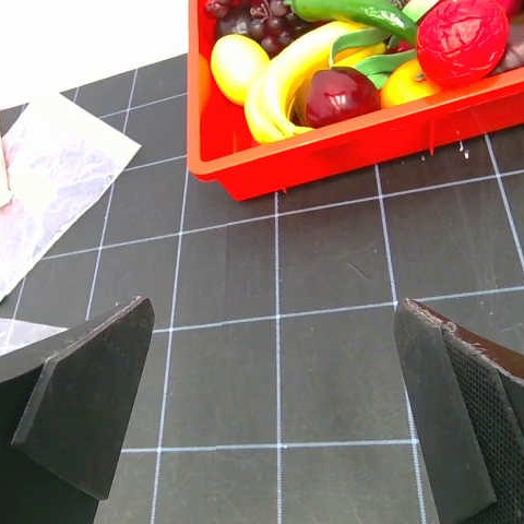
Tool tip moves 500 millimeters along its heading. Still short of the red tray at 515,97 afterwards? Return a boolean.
False
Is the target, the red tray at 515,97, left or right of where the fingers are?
Right
